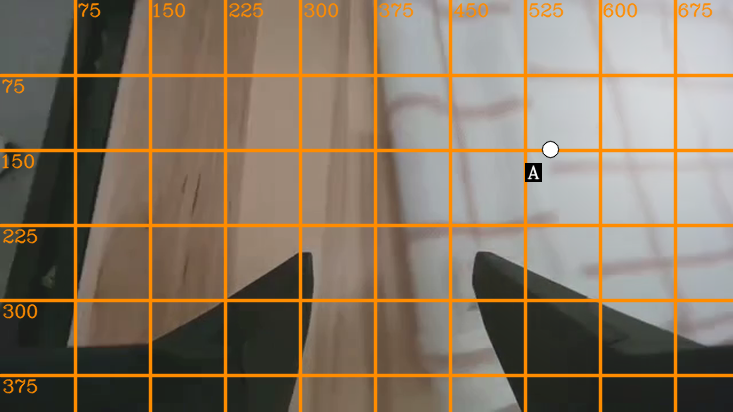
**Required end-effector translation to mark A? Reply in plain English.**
86 mm to the right, 16 mm up and 96 mm forward in the hand's frame.

